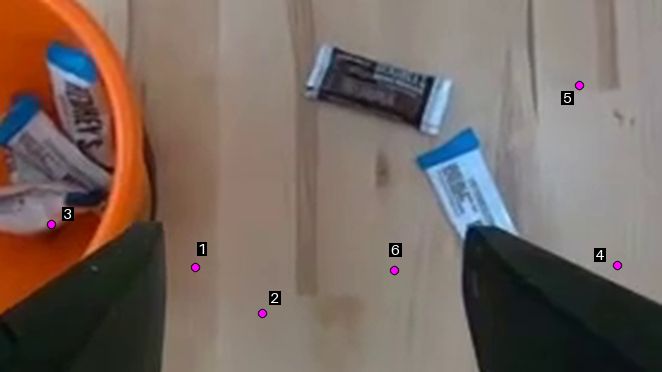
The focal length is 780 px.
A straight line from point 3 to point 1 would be 8 centimeters long.
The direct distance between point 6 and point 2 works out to 8 centimeters.
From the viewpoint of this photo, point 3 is 41 centimeters away.
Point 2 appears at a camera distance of 44 centimeters.
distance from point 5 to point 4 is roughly 10 centimeters
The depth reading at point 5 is 44 centimeters.
